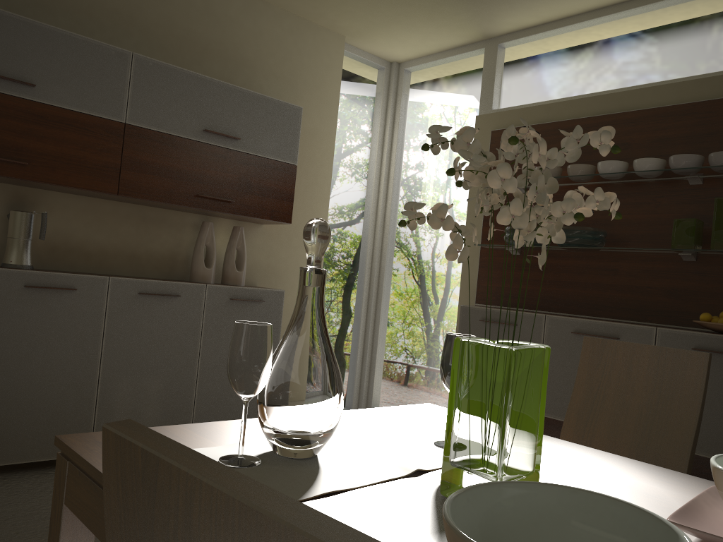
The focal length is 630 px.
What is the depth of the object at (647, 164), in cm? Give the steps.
Opposite edges: (633, 164), (666, 163)
Physical size ≈ 17.9 cm
Size in the image = √((666 − 633)² + (164 − 163)²) = 33 px
Distance from the camera = focal length × physical size ÷ size in the image = 630 × 17.9 ÷ 33 = 341.7 cm
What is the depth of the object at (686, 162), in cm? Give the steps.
Opposite edges: (668, 162), (704, 159)
Physical size ≈ 18.4 cm
Size in the image = √((704 − 668)² + (162 − 159)²) = 36 px
Distance from the camera = focal length × physical size ÷ size in the image = 630 × 18.4 ÷ 36 = 322.0 cm
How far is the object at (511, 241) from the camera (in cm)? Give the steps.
Opposite edges: (503, 239), (550, 241)
Physical size ≈ 28.6 cm
Size in the image = √((550 − 503)² + (241 − 239)²) = 47 px
Distance from the camera = focal length × physical size ÷ size in the image = 630 × 28.6 ÷ 47 = 383.4 cm
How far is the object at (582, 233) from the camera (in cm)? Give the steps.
Opposite edges: (565, 232), (604, 231)
Physical size ≈ 23.1 cm
Size in the image = √((604 − 565)² + (232 − 231)²) = 39 px
Distance from the camera = focal length × physical size ÷ size in the image = 630 × 23.1 ÷ 39 = 373.2 cm
